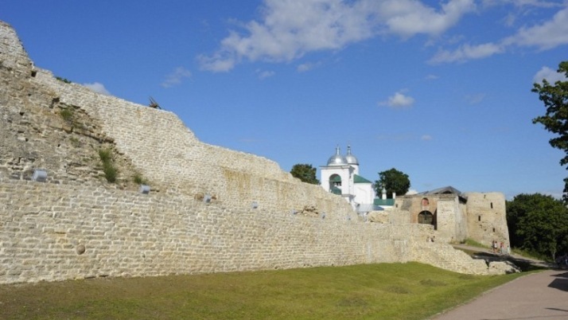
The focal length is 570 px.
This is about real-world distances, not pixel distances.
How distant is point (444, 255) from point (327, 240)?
1306 centimetres

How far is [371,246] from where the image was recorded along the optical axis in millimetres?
32344

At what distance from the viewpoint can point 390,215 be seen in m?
41.3

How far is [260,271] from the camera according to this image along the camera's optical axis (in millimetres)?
20609

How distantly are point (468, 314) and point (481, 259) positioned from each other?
25535 mm

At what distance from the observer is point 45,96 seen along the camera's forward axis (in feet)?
63.0

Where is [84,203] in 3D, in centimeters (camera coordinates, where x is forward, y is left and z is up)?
(1413, 497, -108)

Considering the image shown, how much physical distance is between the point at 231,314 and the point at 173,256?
4214mm

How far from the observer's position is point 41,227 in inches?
512

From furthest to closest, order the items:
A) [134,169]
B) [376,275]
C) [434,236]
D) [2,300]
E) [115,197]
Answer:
[434,236]
[376,275]
[134,169]
[115,197]
[2,300]

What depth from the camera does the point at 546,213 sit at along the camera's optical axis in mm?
61438

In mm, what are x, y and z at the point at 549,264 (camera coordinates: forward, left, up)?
(45062, -21115, -8326)

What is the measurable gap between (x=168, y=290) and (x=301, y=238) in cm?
1121

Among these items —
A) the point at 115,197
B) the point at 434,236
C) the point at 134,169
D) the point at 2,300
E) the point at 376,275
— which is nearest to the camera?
the point at 2,300

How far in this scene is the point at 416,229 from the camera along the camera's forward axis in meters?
39.1

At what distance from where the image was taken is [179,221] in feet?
56.3

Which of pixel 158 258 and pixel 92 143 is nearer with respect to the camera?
pixel 158 258

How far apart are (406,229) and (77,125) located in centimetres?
2402

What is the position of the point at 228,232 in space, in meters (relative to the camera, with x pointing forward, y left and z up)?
(19.48, 1.90, -2.50)

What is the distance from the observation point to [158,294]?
13422 mm

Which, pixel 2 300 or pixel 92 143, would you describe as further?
pixel 92 143

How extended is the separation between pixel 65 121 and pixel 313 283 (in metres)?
10.3

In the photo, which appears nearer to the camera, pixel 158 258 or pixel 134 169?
pixel 158 258
